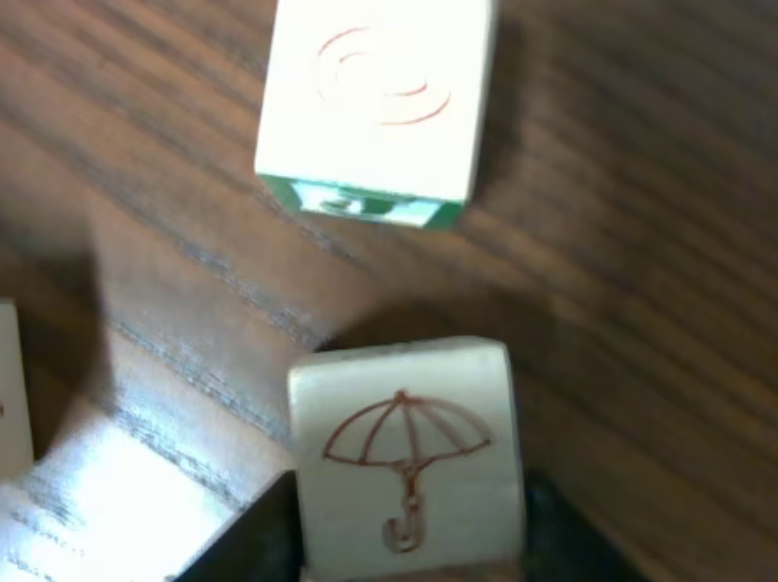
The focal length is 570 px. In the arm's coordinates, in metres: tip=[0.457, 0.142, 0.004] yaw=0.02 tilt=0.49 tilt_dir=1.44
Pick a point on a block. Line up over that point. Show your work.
Block: at (402, 408)
Going straight down, the gripper lands at: (402, 520)
Error right in the image ≈ -0.001 m
Error up in the image ≈ 0.020 m
Image right, in the arm's axes = (cos(yaw), sin(yaw)) = (cos(0.02), sin(0.02)) = (1.000, 0.020)
Image up, in the arm's axes = (-sin(yaw), cos(yaw)) = (-0.020, 1.000)
Move = error right × image right + error up × image up = -0.001 × (1.000, 0.020) + 0.020 × (-0.020, 1.000) = (-0.001, 0.020) m
New position = tip + move = (0.457, 0.142) + (-0.001, 0.020) = (0.456, 0.162) m
Length of the move = √((-0.001)² + 0.020²) = 0.02002 m
Lined up already (within 0.02 m)? 0.02002 ≥ 0.02, so no
